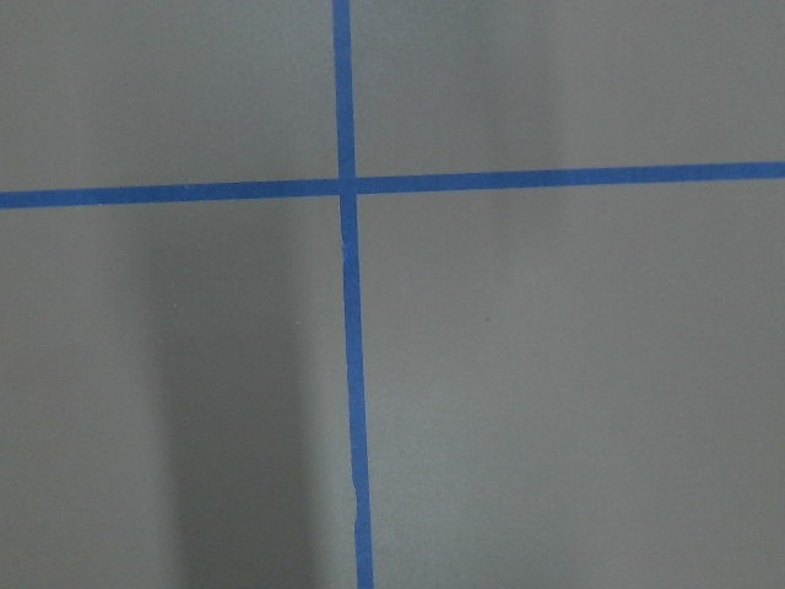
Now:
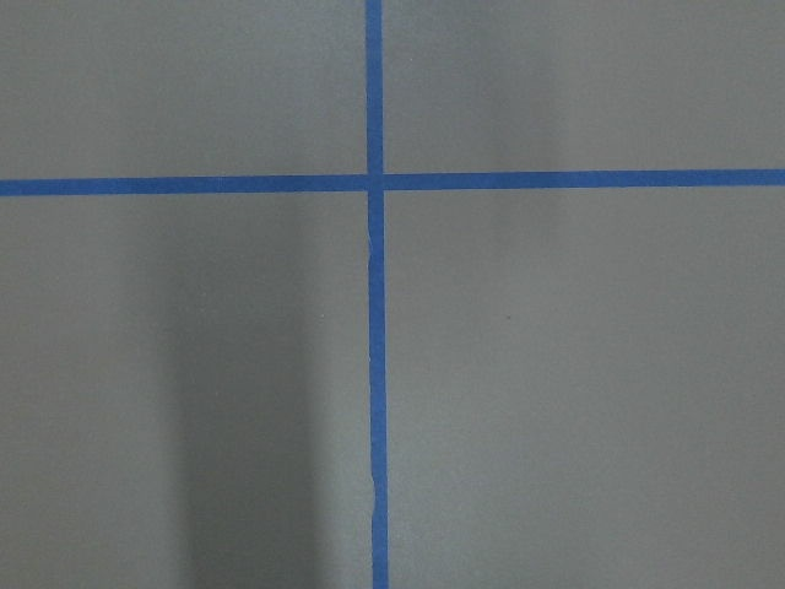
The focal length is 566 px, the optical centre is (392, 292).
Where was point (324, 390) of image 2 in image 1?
[302, 399]
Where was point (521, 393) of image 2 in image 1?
[502, 395]
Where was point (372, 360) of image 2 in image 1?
[350, 366]
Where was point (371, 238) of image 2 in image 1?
[345, 243]
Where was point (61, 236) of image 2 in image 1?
[28, 250]
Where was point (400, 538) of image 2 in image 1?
[384, 544]
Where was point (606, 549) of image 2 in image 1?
[591, 547]
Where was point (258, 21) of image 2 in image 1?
[222, 23]
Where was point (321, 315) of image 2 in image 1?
[297, 323]
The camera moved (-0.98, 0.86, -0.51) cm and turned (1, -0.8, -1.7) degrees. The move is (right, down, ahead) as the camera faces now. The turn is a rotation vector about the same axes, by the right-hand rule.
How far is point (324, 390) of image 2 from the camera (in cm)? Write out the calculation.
Same point in image 1: (302, 399)
Lens distortion: small
With the camera's turn undone = (302, 399) rotated by (-1, 0.8, 1.7) degrees = (307, 406)
Parallax in x = 307 - 324 = -17 px
Pixels from centre = 307 - 392 = -85 px
Depth = (focal length * move right - pixels from centre * move ahead) / parallax = (566 * (-0.98) - (-85) * (-0.51)) / (-17) = (-554.68 - 43.35) / (-17) = -598.03 / (-17) = 35.2 cm
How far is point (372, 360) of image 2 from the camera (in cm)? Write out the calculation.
Same point in image 1: (350, 366)
Lens distortion: small
With the camera's turn undone = (350, 366) rotated by (-1, 0.8, 1.7) degrees = (356, 375)
Parallax in x = 356 - 372 = -16 px
Pixels from centre = 356 - 392 = -36 px
Depth = (focal length * move right - pixels from centre * move ahead) / parallax = (566 * (-0.98) - (-36) * (-0.51)) / (-16) = (-554.68 - 18.36) / (-16) = -573.04 / (-16) = 35.8 cm
